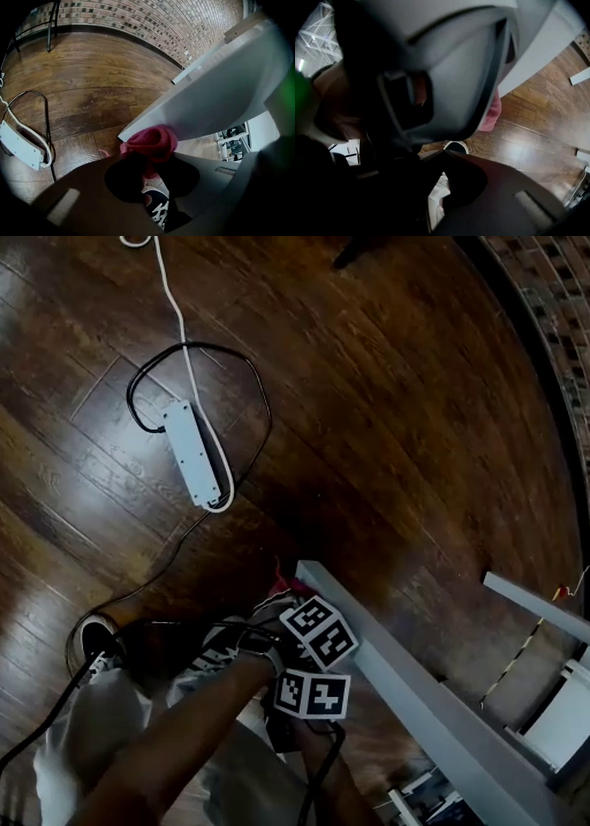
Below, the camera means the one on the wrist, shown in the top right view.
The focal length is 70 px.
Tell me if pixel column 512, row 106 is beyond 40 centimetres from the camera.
no
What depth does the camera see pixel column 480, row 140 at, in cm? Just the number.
23.7
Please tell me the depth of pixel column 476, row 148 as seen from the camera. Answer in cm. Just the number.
24.2
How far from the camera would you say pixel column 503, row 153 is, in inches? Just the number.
8.1
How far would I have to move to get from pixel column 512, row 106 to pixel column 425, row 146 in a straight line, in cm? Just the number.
38.1
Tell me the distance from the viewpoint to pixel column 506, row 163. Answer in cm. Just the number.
19.9
